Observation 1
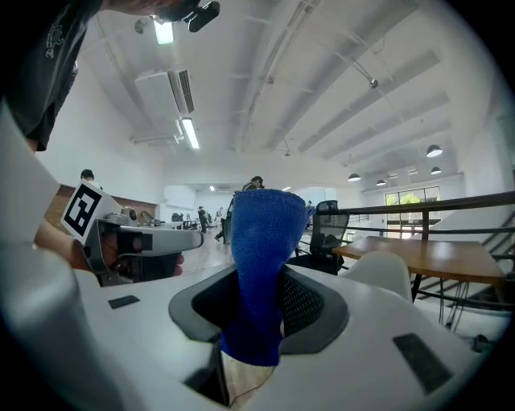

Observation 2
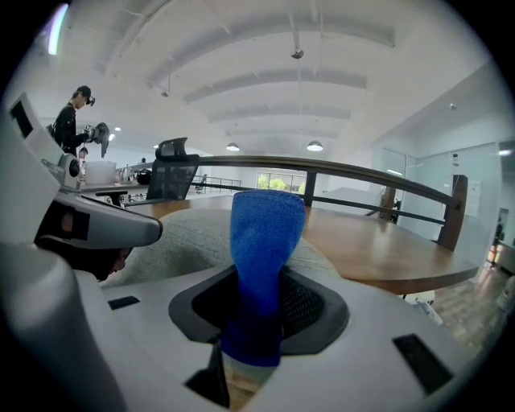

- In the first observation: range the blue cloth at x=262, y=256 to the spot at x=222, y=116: 347 cm
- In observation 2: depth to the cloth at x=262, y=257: 8 cm
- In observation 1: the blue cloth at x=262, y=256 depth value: 9 cm
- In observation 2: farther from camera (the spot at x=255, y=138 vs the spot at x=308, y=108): the spot at x=255, y=138
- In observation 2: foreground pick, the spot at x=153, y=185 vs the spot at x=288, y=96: the spot at x=153, y=185
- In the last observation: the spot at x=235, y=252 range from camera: 9 cm
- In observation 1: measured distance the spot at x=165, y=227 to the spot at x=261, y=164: 391 cm
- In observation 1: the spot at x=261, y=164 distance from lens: 452 cm
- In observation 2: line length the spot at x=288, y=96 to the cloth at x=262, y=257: 428 cm
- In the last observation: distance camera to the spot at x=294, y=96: 269 cm
